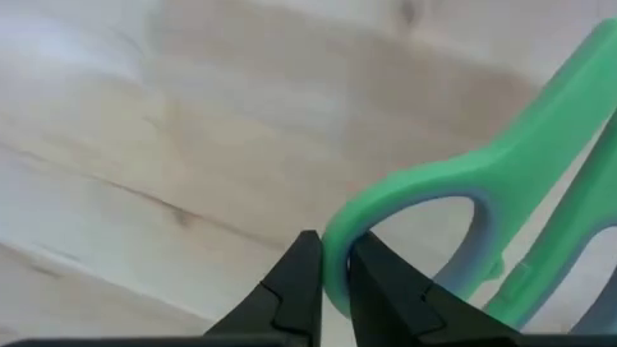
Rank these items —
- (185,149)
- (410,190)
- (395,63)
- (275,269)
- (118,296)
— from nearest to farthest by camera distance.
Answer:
(275,269) < (410,190) < (395,63) < (185,149) < (118,296)

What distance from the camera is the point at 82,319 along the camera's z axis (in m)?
0.21

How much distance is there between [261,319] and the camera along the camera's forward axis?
6.2 centimetres

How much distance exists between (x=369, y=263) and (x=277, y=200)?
0.10m

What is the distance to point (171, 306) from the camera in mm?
198

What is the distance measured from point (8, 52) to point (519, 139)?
0.683 feet

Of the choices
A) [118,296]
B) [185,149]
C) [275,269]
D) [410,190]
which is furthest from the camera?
[118,296]

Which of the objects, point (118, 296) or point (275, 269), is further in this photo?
point (118, 296)

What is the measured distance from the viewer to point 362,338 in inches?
3.51

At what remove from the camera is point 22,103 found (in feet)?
0.62

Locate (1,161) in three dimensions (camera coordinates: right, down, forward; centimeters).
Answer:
(-14.7, -0.6, 19.7)

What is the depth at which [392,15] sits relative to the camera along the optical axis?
15.5 centimetres

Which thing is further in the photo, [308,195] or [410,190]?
[308,195]

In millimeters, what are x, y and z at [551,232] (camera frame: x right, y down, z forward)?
(64, 16, 110)

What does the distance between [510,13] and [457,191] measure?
8.2 centimetres

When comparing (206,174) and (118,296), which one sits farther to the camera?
(118,296)

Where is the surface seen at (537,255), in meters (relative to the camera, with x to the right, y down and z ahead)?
(0.061, 0.022, 0.112)

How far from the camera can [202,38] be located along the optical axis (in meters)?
0.17

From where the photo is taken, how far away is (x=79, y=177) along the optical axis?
7.56 inches

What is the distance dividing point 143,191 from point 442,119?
0.13m

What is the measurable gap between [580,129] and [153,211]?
0.539 feet

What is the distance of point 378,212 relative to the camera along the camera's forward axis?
0.10m

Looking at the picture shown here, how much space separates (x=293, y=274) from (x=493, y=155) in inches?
2.38
